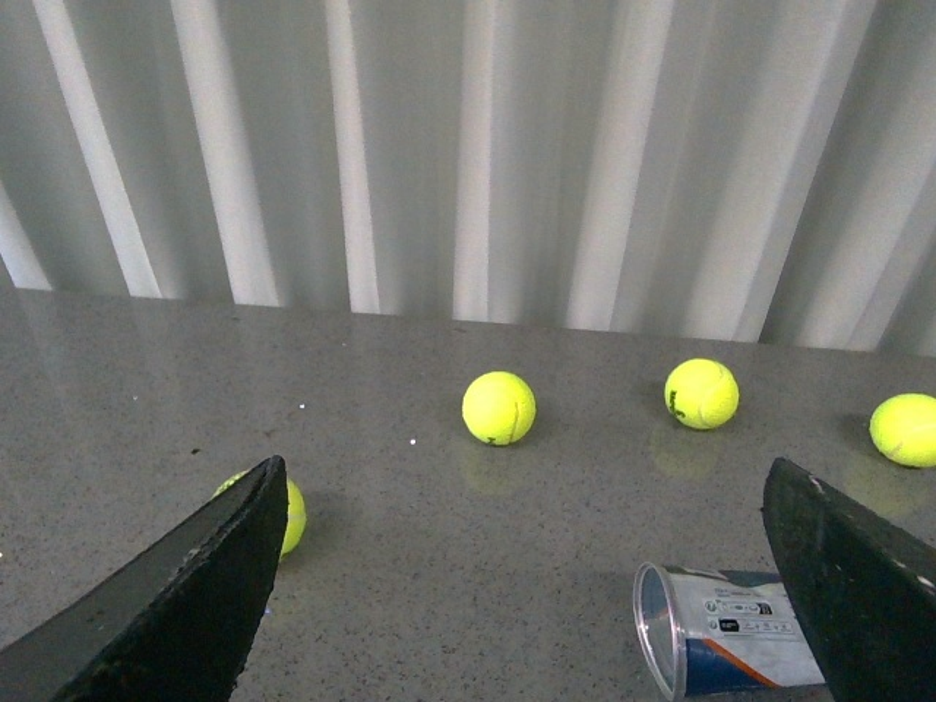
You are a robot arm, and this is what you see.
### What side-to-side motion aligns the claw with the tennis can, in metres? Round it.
0.13 metres right

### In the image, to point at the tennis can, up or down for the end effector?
down

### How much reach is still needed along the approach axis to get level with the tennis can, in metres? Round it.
0.12 metres

